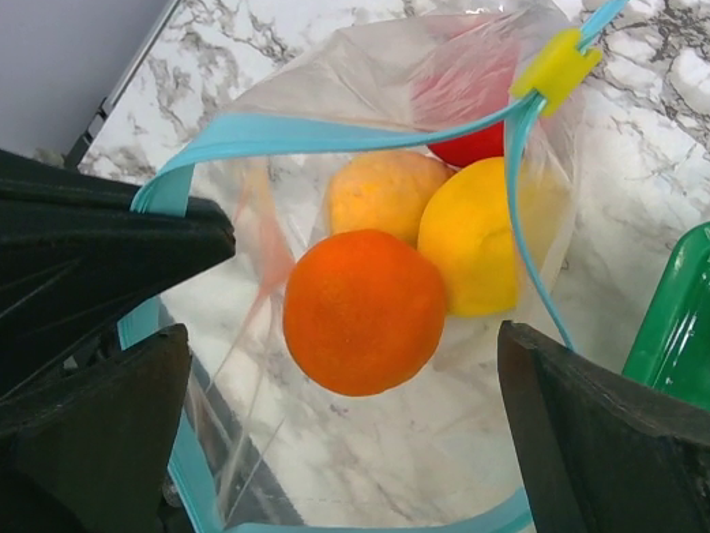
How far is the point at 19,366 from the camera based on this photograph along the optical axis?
139mm

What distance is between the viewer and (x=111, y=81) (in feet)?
1.817

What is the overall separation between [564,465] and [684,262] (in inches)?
6.27

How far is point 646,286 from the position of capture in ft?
0.915

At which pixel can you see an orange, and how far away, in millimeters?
[364, 310], 221 millimeters

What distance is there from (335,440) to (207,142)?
0.962 ft

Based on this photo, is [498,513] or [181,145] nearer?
[498,513]

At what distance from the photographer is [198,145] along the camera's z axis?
0.376 feet

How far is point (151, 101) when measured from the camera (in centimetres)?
48.8

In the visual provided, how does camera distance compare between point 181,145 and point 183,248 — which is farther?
point 181,145

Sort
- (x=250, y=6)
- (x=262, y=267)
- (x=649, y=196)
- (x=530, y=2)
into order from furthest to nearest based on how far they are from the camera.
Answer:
(x=250, y=6) → (x=262, y=267) → (x=530, y=2) → (x=649, y=196)

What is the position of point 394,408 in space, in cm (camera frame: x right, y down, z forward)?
(2.6, 9.2, 34.7)

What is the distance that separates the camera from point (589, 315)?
11.51 inches

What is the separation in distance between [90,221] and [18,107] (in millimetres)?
498

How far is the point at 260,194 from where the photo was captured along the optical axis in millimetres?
416

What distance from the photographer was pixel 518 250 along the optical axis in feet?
0.781

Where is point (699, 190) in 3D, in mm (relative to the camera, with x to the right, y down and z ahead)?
(179, -40, 270)

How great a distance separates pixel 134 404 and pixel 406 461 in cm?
25.9
